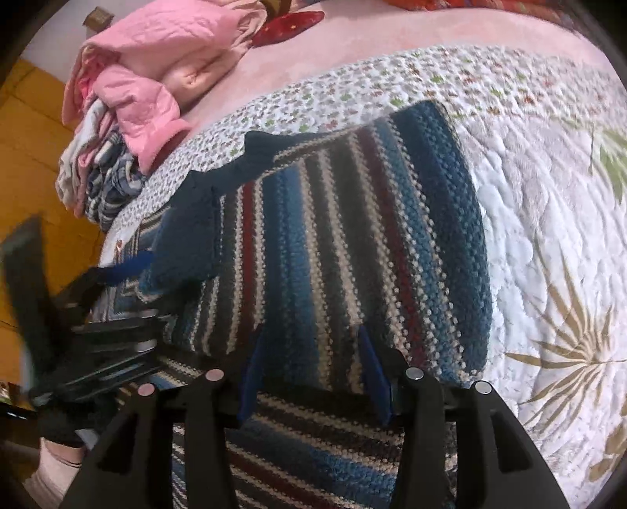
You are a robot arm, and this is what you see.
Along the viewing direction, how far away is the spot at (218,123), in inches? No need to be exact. Around 13 inches
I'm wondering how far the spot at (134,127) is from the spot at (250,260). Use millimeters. Around 550 millimeters
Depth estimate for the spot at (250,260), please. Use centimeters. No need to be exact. Around 18 centimeters
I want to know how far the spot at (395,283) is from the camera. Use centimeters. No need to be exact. Around 11 centimeters
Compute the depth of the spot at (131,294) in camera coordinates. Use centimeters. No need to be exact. Around 30 centimeters
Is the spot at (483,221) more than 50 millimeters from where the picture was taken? Yes
